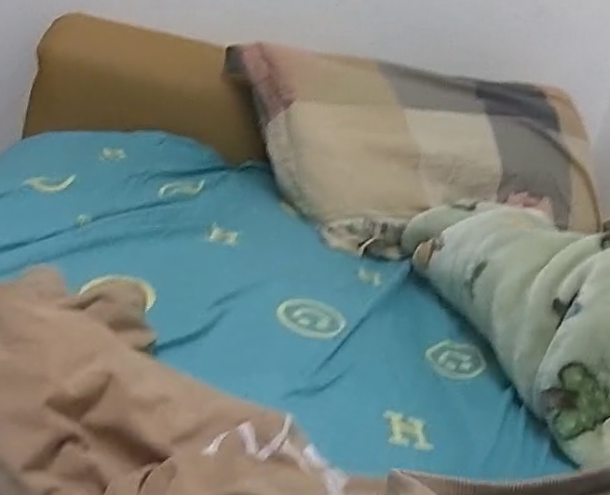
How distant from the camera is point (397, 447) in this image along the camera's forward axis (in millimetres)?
529

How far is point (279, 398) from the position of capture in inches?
21.31

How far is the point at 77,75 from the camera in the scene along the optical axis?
111.0cm

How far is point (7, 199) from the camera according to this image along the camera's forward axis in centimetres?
74.0

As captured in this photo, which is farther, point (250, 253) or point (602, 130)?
point (602, 130)

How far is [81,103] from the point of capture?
1119 mm

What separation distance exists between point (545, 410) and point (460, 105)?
27.34 inches

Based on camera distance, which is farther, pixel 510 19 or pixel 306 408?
pixel 510 19

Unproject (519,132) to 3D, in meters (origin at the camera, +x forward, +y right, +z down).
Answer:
(1.202, 0.379, -0.216)

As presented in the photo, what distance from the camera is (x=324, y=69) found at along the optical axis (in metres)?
1.122

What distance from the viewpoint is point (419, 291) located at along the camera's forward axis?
0.925 m

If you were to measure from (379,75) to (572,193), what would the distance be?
412 mm

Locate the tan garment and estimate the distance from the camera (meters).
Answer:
(85, 416), 0.348 meters

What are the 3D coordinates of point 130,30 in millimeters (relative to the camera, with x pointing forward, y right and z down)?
(1174, -309, -395)

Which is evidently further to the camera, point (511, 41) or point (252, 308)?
point (511, 41)

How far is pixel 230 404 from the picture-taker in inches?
15.35

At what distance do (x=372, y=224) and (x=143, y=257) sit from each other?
0.397 meters

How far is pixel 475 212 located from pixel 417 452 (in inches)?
18.17
